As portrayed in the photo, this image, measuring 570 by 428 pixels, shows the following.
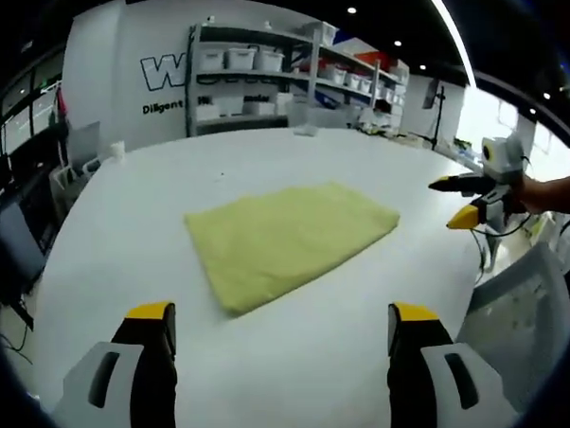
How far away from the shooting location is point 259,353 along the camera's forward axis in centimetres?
16.0

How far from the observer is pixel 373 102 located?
9.931ft

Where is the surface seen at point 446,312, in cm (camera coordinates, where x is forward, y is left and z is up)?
(18.7, -22.5, -13.7)

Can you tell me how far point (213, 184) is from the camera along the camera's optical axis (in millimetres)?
454

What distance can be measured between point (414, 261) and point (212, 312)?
1.002ft

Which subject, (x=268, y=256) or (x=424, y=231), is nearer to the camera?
(x=268, y=256)

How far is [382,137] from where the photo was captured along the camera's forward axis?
138.4 centimetres

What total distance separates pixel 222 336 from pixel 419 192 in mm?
633

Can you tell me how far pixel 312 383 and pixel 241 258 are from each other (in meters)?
0.180

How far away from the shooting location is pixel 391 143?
1.242 meters

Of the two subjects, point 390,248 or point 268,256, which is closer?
point 268,256

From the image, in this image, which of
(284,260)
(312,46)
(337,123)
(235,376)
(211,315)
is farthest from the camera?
(312,46)

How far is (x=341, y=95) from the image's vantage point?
329.1cm

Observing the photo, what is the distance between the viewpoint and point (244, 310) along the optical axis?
0.654 feet

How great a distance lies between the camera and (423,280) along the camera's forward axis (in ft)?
0.789

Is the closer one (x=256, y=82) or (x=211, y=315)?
(x=211, y=315)

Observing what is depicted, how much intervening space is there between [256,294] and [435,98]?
2.145 metres

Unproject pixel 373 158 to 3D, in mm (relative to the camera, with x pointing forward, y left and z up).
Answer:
(780, -378, 238)

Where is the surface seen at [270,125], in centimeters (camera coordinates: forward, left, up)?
(278.4, 21.9, 131.4)

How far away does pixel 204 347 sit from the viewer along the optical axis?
0.517ft

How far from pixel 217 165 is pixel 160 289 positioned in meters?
0.432

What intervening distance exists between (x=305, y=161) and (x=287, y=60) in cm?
283.7

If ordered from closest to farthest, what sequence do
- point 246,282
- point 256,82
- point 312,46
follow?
point 246,282
point 312,46
point 256,82
